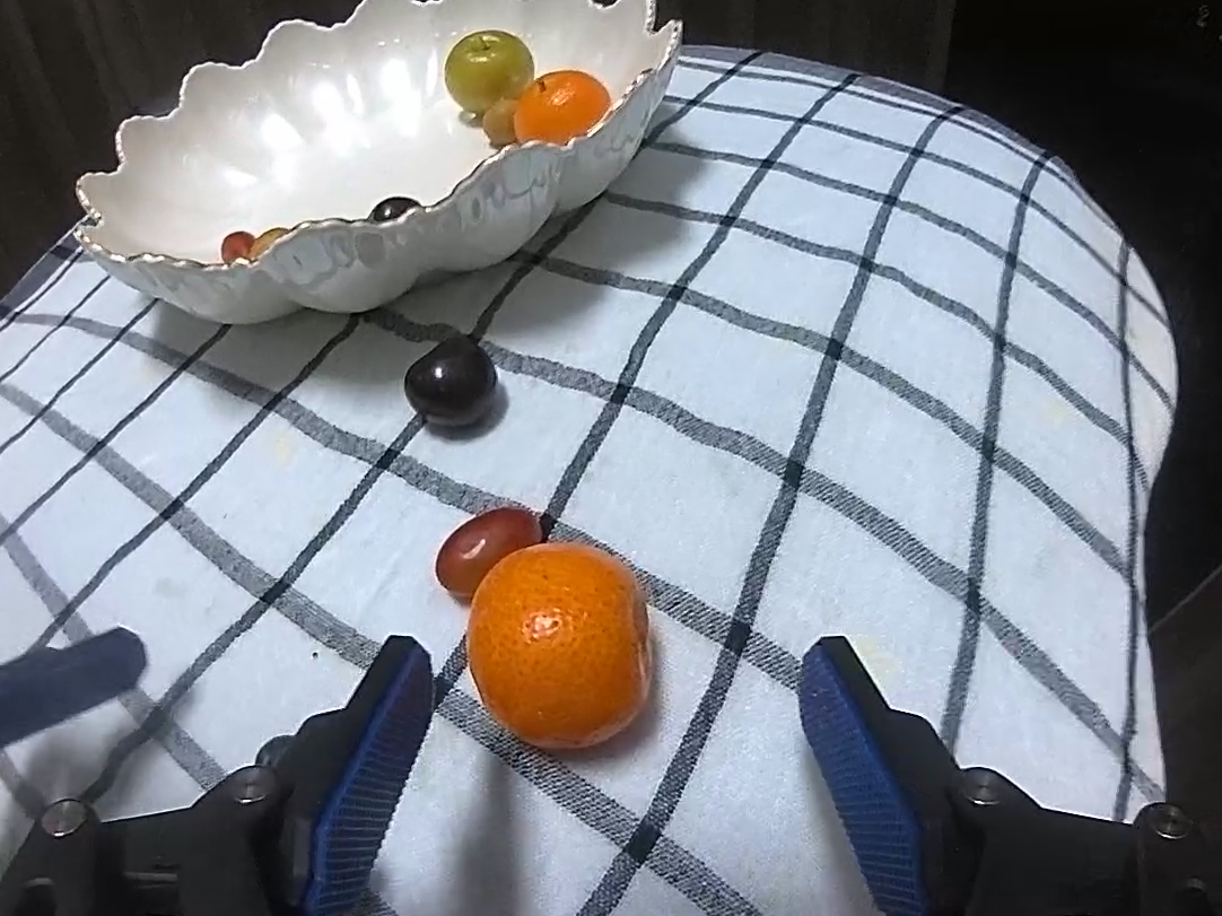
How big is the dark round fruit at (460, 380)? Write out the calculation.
Real size ≈ 2.7 cm
Edges: (419, 413), (489, 358)
Size in pixels = sqrt((489 - 419)^2 + (413 - 358)^2) = 89 px
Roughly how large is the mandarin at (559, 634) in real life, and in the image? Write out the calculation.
Real size ≈ 4.2 cm
Edges: (559, 543), (559, 748)
Size in pixels = 748 - 543 = 205 px
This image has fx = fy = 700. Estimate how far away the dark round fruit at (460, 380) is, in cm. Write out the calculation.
Depth = focal length * real size / size in pixels = 700 * 2.7 / 89 = 21.2 cm
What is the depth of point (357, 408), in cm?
22.5
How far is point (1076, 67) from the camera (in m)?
0.409
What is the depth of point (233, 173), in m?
0.317
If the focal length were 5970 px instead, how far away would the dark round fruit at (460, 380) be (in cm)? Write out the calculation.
Depth = focal length * real size / size in pixels = 5970 * 2.7 / 89 = 181.1 cm
